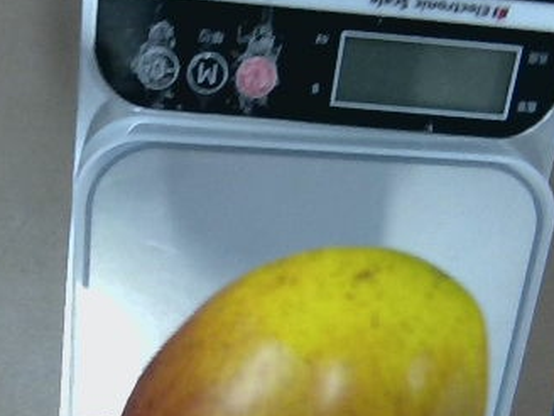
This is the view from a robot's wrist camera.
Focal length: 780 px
The depth at the surface at [215, 24] is 22.1 cm.
The surface at [139, 158] has a depth from the camera of 21.7 cm.
The surface at [548, 132] has a depth from the camera of 24.7 cm.
Straight-line distance, the surface at [137, 83] to the surface at [139, 158]: 2.3 cm.
In this image, the depth of the surface at [137, 83] is roughly 22.4 cm.
The surface at [196, 104] appears at a camera distance of 22.9 cm.
